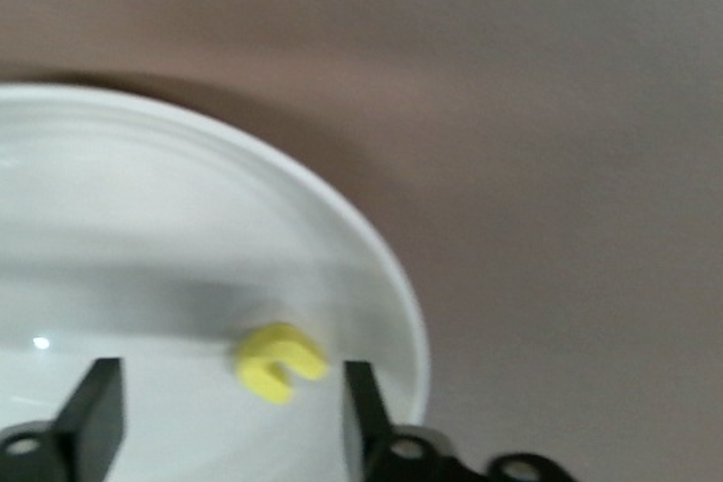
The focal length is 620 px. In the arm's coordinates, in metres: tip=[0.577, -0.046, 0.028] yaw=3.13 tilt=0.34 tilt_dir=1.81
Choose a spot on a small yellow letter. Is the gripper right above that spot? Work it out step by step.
Small yellow letter: at (281, 362)
Where the gripper would land: (232, 323)
Error right in the picture ≈ 0.014 m
Error up in the picture ≈ -0.017 m
Picture right, in the arm's axes = (cos(yaw), sin(yaw)) = (cos(3.13), sin(3.13)) = (-1.000, 0.012)
Picture up, in the arm's axes = (-sin(yaw), cos(yaw)) = (-0.012, -1.000)
Move = error right × picture right + error up × picture up = 0.014 × (-1.000, 0.012) + (-0.017) × (-0.012, -1.000) = (-0.014, 0.017) m
Goal = tip + move = (0.577, -0.046) + (-0.014, 0.017) = (0.563, -0.029) m
Distance to move = √((-0.014)² + 0.017²) = 0.022 m
Lined up (within 0.02 m)? 0.022 ≥ 0.02, so no
